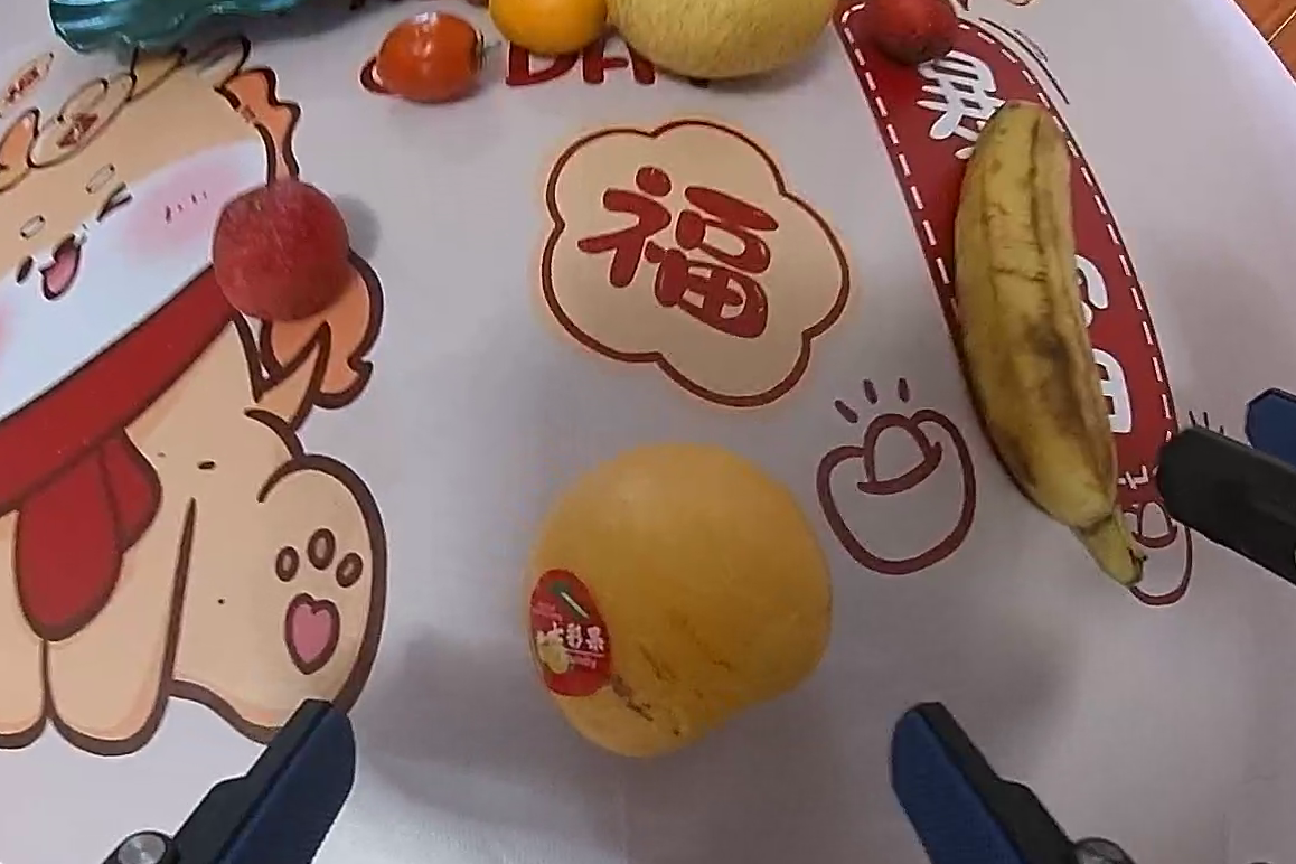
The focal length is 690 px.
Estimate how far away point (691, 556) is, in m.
0.102
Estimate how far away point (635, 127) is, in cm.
17.5
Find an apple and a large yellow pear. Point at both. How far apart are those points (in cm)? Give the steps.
Apple: at (907, 16), depth ≈ 16.6 cm
Large yellow pear: at (676, 582), depth ≈ 10.0 cm
Gap across the image ≈ 19.5 cm
Depth gap = 16.6 - 10.0 = 6.6 cm
Straight-line distance = sqrt(gap across the image^2 + depth gap^2) = sqrt(19.5^2 + 6.6^2) = 20.6 cm
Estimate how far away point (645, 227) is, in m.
0.167
